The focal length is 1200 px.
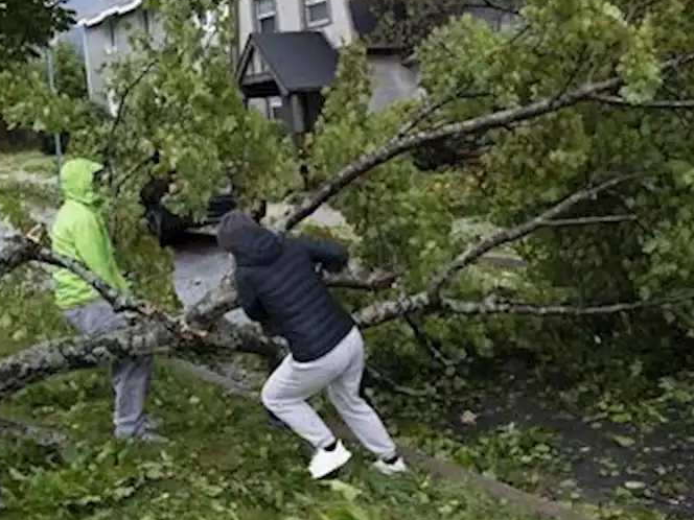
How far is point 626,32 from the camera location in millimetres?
7214

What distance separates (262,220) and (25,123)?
5.47 feet

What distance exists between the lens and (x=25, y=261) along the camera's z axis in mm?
6601

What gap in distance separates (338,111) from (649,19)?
231 cm

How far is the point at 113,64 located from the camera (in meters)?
8.17

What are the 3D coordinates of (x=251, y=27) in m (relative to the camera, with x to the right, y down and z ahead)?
(-2.68, -6.51, 33.23)

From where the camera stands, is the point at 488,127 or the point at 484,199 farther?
the point at 484,199

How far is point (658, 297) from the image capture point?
26.9 ft

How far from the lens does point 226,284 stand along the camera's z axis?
23.3 feet

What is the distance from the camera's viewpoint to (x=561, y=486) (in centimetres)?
694

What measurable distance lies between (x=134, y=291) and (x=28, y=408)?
1063mm

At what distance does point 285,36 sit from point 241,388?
2195 cm

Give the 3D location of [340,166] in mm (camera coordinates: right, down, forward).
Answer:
(-48, -656, 8386)

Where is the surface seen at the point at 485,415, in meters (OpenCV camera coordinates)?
(0.97, 1.08, 8.50)

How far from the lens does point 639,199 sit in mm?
8189

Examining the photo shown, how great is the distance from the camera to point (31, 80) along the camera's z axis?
7779 millimetres

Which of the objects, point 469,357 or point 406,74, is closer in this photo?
point 469,357

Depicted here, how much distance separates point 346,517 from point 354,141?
229 inches

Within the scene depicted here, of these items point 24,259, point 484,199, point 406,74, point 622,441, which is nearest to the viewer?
point 24,259

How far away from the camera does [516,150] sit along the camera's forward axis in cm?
865

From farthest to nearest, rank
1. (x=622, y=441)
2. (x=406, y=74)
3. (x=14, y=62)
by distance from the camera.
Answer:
(x=406, y=74)
(x=14, y=62)
(x=622, y=441)

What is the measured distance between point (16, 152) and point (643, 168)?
1256 inches

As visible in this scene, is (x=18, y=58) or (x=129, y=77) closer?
(x=129, y=77)
